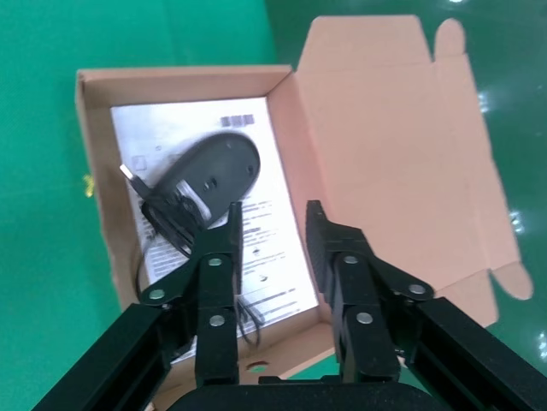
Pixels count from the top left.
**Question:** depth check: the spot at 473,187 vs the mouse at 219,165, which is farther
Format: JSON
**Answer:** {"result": "spot at 473,187"}

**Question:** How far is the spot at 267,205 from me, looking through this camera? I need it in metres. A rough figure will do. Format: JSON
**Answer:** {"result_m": 0.36}

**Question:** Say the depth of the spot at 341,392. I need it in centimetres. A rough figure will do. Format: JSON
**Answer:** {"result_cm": 6}

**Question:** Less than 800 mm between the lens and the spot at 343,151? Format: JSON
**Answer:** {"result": true}

